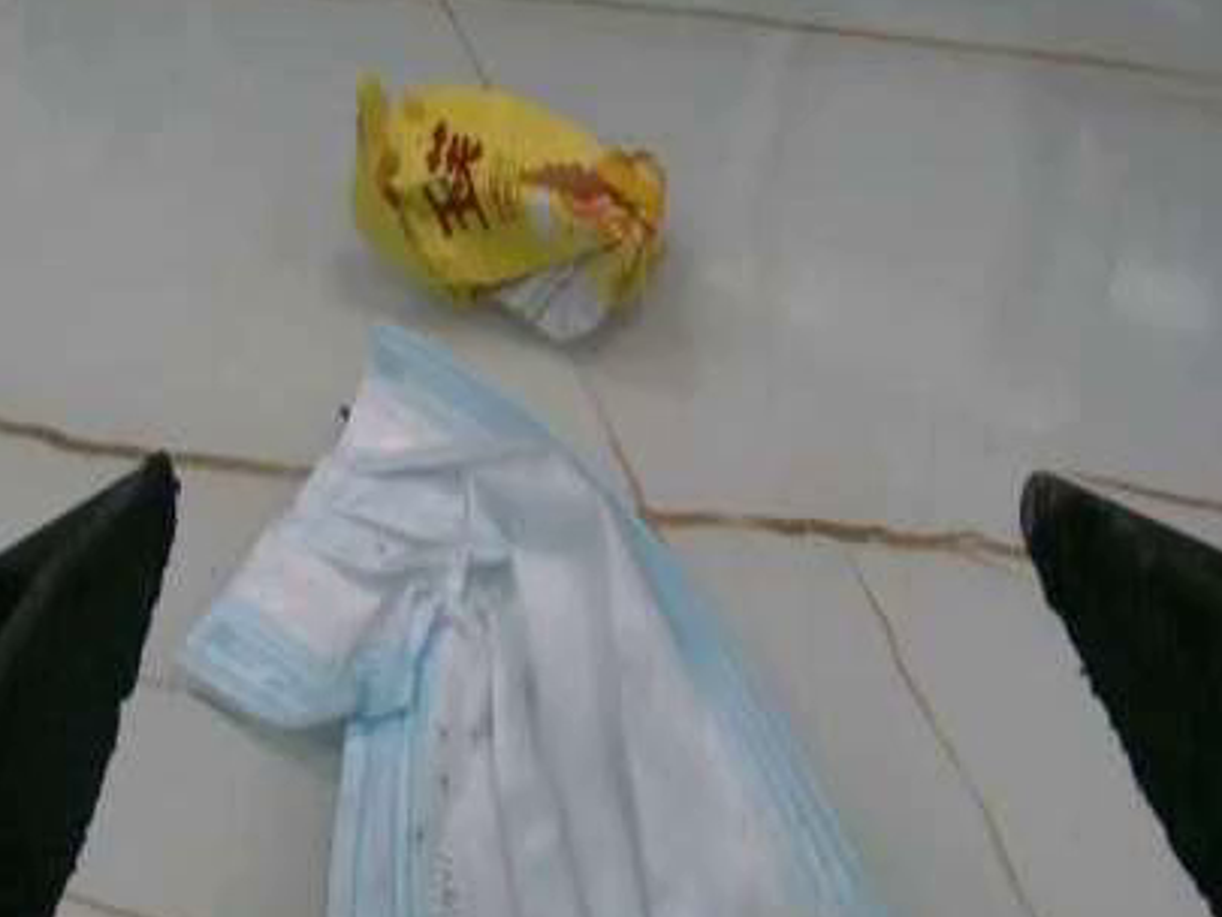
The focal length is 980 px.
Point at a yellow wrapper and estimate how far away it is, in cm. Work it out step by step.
Location: (496, 200)
Edge pixels: (358, 145), (651, 264)
Apparent span = √((651 − 358)² + (264 − 145)²) = 316 px
Actual span ≈ 8.7 cm
Distance from the camera = focal length × actual span ÷ apparent span = 980 × 8.7 ÷ 316 = 27.0 cm
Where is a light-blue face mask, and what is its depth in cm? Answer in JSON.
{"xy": [598, 879], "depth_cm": 18.1}
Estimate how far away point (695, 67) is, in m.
0.403
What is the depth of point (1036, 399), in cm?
26.6
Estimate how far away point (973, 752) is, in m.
0.196
